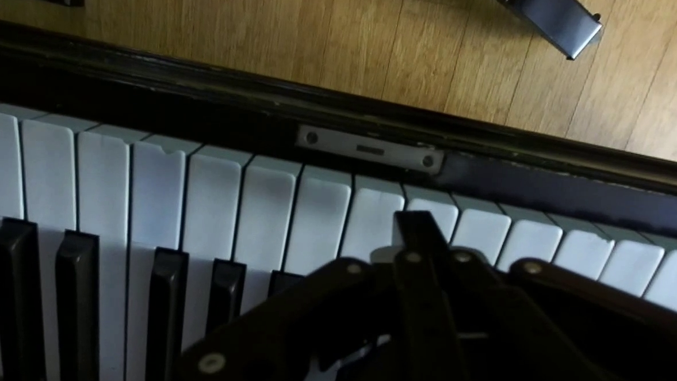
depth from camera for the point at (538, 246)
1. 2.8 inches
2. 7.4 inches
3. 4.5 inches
2
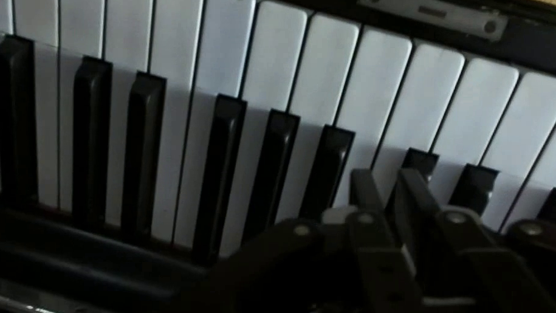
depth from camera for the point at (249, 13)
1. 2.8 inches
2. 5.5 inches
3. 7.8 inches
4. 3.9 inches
3
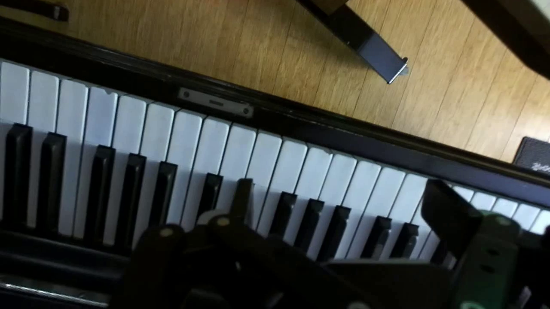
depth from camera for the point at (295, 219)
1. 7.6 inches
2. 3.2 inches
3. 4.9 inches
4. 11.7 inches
4
